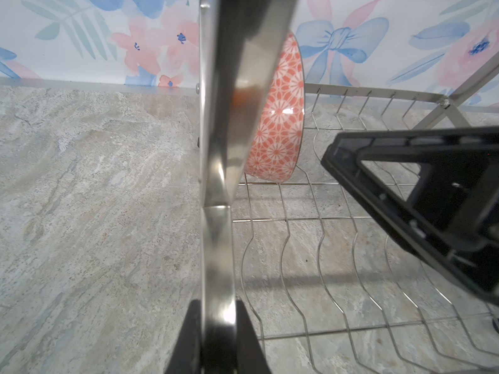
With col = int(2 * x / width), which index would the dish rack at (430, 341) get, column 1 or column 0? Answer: Column 1
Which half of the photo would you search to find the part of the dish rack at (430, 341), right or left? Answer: Right
